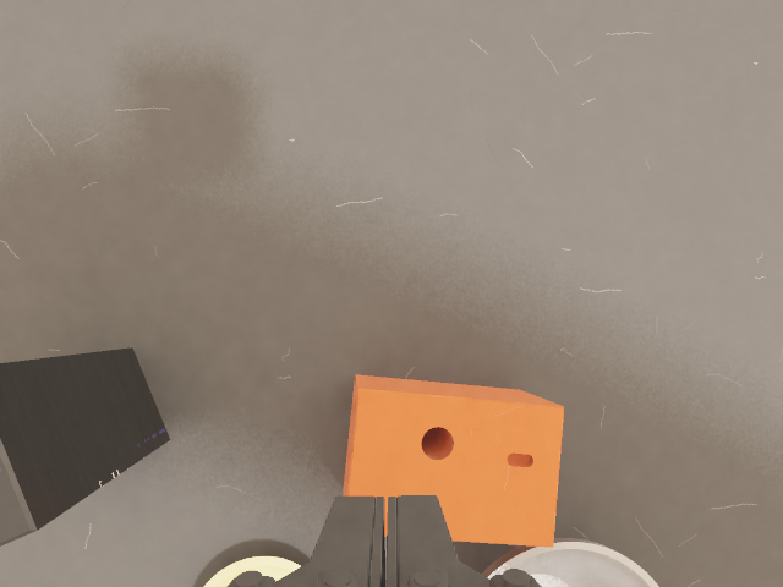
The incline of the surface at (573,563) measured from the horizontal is 42 degrees.
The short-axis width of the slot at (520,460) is 0.4 cm.
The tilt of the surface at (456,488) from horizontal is 0 degrees.
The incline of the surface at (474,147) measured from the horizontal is 0 degrees.
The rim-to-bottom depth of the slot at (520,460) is 0.4 cm.
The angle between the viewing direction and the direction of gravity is 6 degrees.
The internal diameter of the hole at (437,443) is 1.0 cm.
